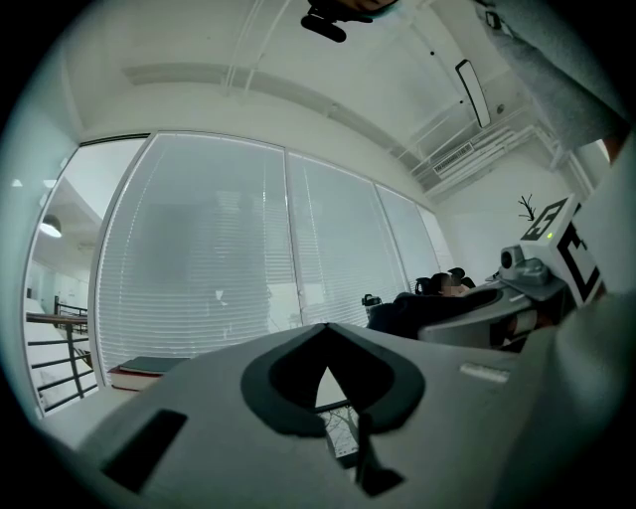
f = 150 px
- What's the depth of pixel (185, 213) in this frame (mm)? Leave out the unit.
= 620
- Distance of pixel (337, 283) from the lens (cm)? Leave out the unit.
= 94.2
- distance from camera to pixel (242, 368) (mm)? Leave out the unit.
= 52
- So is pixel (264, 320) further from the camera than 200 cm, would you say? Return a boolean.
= False
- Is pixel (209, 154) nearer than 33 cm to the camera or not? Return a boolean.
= False
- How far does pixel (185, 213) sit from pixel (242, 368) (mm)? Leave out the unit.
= 924
